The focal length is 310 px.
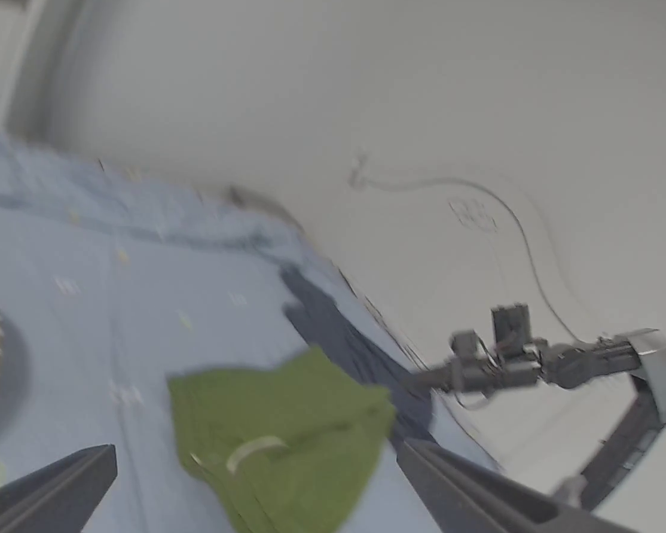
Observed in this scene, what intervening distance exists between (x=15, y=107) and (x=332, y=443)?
152.4 centimetres

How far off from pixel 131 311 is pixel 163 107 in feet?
4.616

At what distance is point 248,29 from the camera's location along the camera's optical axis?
140.2cm

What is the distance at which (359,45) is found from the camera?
175.6 centimetres

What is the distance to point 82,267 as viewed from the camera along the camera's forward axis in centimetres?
46.4

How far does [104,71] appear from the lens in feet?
3.674

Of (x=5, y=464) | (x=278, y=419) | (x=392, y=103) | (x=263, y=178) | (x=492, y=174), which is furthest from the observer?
(x=263, y=178)

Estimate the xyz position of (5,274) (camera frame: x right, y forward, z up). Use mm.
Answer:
(-520, 321, 1)

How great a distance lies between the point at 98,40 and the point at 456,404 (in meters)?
2.152

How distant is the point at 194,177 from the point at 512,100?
162.9 centimetres

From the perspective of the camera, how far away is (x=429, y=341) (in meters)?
1.135

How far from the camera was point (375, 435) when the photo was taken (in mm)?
589

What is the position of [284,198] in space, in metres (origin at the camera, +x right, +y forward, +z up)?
(-0.315, 2.055, 0.462)

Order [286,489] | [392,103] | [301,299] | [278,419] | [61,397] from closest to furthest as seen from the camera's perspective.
[61,397] < [286,489] < [278,419] < [301,299] < [392,103]

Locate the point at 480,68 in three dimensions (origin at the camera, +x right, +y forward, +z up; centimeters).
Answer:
(68.4, 123.4, 86.4)

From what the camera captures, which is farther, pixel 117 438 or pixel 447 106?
pixel 447 106

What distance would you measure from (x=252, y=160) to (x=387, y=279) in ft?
3.708

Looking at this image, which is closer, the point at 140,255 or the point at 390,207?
the point at 140,255

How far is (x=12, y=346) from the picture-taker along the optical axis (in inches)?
10.01

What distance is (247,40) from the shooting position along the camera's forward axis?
56.39 inches

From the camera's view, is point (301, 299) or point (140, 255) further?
point (301, 299)

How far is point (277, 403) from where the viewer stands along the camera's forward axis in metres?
0.483

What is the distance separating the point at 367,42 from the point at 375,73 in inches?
9.78
